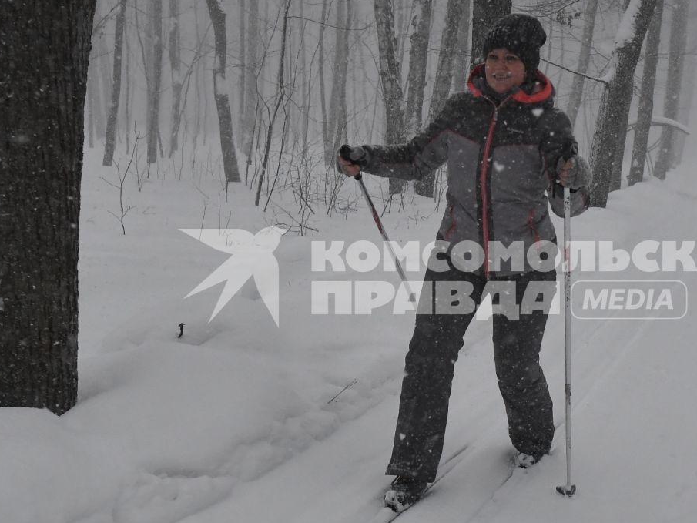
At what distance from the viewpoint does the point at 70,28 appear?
10.9 ft

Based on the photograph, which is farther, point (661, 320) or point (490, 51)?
point (661, 320)

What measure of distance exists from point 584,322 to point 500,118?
3317mm

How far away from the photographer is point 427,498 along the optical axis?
11.1ft

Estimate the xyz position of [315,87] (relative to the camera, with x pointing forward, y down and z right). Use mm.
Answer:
(50028, -11896, -1894)

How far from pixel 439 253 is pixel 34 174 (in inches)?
71.7

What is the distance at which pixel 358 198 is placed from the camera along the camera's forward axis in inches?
476

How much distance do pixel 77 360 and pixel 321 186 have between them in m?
9.00

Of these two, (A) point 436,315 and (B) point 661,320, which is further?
(B) point 661,320

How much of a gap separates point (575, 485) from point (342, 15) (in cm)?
2557

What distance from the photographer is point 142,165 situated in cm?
1860

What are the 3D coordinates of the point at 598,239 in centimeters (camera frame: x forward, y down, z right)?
(907, -30, 338)

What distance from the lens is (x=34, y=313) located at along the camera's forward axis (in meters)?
3.37

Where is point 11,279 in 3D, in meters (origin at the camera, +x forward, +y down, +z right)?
(3.31, 0.09, -1.39)

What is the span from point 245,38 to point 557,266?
2622cm

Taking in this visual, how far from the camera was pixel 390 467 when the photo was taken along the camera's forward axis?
3.41 meters

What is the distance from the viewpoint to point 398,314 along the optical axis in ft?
19.6

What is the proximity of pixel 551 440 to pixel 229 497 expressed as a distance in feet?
5.51

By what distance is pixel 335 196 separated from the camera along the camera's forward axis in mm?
10111

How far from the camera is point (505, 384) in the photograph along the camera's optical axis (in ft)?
12.0
